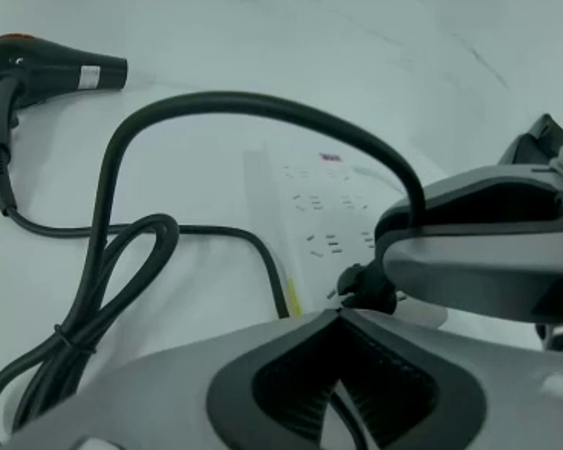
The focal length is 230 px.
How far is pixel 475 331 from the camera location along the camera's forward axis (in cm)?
15.5

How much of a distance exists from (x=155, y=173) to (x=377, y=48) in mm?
460

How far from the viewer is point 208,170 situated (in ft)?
0.75

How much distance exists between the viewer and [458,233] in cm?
6.7

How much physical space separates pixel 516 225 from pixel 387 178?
0.28 meters

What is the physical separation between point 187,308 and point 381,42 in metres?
0.53

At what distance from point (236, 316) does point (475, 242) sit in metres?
0.13

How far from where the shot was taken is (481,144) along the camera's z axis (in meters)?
0.62

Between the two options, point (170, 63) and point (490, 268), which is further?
point (170, 63)

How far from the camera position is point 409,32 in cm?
33.6

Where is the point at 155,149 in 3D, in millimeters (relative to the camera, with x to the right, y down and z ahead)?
(-134, -75, 231)

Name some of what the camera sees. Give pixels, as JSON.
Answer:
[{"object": "hair dryer plug", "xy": [364, 290]}]

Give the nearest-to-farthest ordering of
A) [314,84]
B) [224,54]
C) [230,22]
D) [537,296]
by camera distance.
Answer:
[537,296]
[230,22]
[224,54]
[314,84]

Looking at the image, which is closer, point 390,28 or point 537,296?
point 537,296

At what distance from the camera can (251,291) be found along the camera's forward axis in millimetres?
153

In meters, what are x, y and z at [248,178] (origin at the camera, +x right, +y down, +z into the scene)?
(-0.034, -0.047, 0.237)

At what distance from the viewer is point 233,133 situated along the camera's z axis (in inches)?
11.55

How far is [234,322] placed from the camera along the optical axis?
0.14 m
